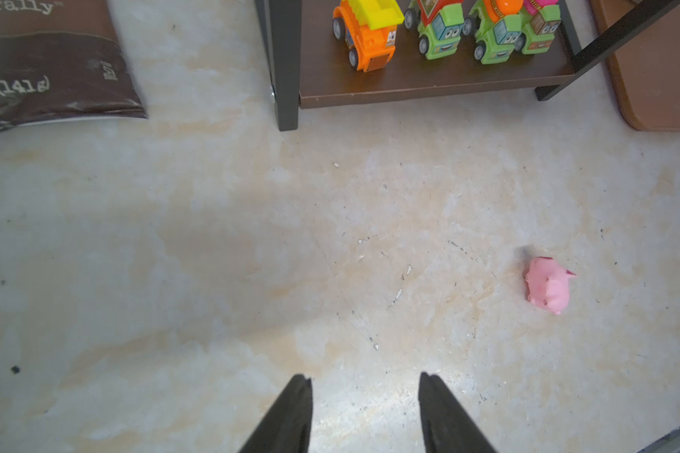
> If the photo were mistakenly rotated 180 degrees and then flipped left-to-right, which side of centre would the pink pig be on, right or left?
right
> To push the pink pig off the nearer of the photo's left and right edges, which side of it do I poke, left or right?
left
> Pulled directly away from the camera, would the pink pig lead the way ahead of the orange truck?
yes
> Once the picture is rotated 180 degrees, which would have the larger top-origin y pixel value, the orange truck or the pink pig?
the orange truck
